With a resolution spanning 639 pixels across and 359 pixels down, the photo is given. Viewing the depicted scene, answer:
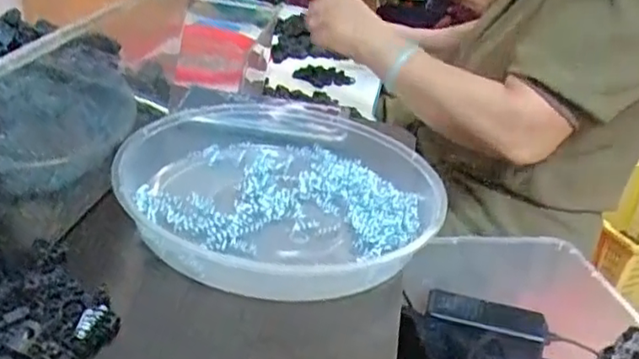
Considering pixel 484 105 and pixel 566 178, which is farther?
pixel 566 178

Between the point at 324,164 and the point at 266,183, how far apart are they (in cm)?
5.8

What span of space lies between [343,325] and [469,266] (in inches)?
15.62

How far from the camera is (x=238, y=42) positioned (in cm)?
107.6

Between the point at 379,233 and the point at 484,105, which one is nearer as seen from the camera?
the point at 379,233

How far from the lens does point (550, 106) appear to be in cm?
70.8

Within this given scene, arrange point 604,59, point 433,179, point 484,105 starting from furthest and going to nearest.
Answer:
point 604,59, point 484,105, point 433,179

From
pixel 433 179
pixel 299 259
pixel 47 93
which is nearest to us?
pixel 47 93

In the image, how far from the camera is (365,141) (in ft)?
1.807

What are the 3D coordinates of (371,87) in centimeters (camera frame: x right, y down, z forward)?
(8.6, -15.3, 103.6)

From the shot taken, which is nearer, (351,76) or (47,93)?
(47,93)

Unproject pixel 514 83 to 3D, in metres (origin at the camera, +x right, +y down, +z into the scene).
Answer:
(0.221, -0.109, 0.711)

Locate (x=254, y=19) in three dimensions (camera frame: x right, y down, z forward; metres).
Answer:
(-0.120, -0.294, 1.154)

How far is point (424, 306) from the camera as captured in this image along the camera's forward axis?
0.741 m

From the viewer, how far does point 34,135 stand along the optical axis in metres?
0.360

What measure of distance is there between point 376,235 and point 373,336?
0.093 meters

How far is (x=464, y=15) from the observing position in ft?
5.282

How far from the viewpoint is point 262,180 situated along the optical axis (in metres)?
0.500

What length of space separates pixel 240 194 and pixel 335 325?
14.7cm

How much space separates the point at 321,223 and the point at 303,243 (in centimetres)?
2.6

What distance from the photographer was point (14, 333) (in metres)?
0.314

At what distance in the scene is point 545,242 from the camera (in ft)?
2.457

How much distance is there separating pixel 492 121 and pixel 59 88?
491 mm
